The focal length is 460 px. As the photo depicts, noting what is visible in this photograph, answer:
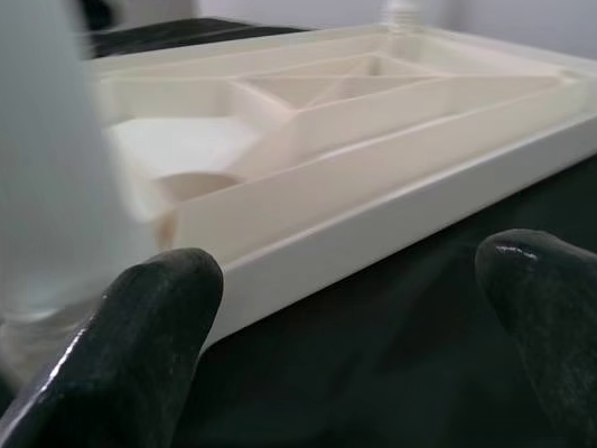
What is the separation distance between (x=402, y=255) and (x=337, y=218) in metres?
0.06

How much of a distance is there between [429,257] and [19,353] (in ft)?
0.51

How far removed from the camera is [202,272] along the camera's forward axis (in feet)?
0.30

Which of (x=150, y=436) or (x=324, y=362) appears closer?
(x=150, y=436)

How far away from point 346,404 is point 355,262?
0.171 ft

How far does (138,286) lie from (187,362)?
1.7cm

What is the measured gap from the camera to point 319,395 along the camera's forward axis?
15.1 cm

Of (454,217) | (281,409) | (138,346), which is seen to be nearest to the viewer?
(138,346)

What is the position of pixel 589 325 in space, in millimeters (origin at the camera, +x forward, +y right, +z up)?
(65, 43, -15)

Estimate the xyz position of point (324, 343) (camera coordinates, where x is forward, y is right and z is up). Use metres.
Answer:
(0.167, 0.010, -0.044)

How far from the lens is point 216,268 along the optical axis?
102 millimetres

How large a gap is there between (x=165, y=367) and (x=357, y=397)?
0.10m

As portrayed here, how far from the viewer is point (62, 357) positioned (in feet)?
0.20

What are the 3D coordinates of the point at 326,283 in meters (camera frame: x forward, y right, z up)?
(0.172, 0.011, -0.022)

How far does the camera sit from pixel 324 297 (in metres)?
0.18

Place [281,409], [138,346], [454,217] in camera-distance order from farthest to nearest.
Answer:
1. [454,217]
2. [281,409]
3. [138,346]

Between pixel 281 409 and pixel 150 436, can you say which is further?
pixel 281 409

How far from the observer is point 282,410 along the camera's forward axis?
0.14 metres

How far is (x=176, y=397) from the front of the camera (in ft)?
0.25

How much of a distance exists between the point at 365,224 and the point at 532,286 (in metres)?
0.09

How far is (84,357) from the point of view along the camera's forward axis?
0.198 ft

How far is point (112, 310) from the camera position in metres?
0.07

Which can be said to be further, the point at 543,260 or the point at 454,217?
the point at 454,217
